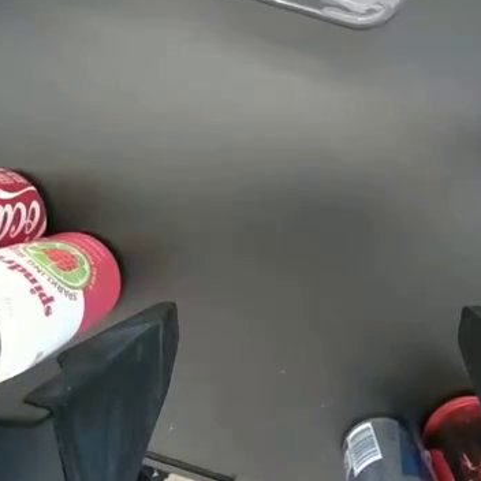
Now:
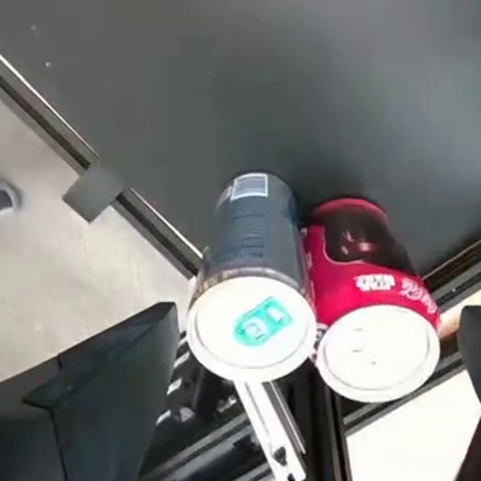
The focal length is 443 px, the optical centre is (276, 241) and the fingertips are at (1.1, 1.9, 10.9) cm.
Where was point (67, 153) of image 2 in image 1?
out of view
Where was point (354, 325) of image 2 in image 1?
out of view
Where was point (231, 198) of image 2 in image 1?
[354, 471]
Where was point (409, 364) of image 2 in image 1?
out of view
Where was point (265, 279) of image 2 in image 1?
out of view
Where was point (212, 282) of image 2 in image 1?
out of view
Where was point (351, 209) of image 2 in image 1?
[457, 419]
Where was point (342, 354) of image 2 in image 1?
out of view
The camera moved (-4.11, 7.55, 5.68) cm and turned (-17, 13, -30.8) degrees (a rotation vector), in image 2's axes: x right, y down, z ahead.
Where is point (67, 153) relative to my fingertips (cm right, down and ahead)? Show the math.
Match in image 1: out of view, so can't triangulate
Depth ≈ 28.3 cm
Right of the camera = (x − centre x) × depth ÷ focal length = (67 − 276) × 28.3 ÷ 443 = -13.4 cm
Down from the camera = (y − centre y) × depth ÷ focal length = (153 − 241) × 28.3 ÷ 443 = -5.6 cm
Offset = (right, down, depth) − fingertips = (-13.4, -5.6, 28.3) − (1.1, 1.9, 10.9) = (-14.5, -7.5, 17.4) cm
Between the fingers? no
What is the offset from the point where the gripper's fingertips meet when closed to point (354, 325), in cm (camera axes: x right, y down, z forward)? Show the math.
Match in image 1: out of view, so can't triangulate
Depth ≈ 18.0 cm
Right of the camera = (x − centre x) × depth ÷ focal length = (354 − 276) × 18.0 ÷ 443 = 3.2 cm
Down from the camera = (y − centre y) × depth ÷ focal length = (325 − 241) × 18.0 ÷ 443 = 3.4 cm
Offset = (right, down, depth) − fingertips = (3.2, 3.4, 18.0) − (1.1, 1.9, 10.9) = (2.1, 1.5, 7.1) cm
Between the fingers? no
